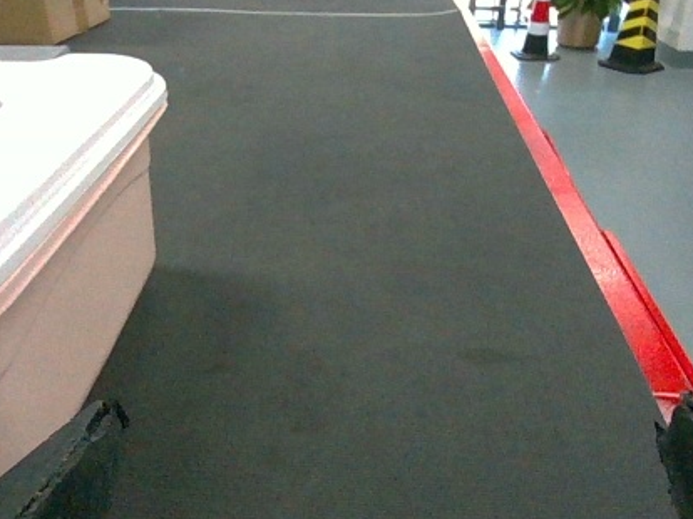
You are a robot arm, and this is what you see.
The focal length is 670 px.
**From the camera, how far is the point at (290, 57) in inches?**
45.1 in

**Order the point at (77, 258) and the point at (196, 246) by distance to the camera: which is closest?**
the point at (77, 258)

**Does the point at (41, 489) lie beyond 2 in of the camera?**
yes

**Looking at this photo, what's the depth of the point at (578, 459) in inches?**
15.0 in

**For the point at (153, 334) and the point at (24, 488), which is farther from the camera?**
the point at (153, 334)

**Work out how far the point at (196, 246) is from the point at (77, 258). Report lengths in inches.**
8.9 in

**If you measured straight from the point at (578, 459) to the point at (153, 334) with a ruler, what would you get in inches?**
11.3 in

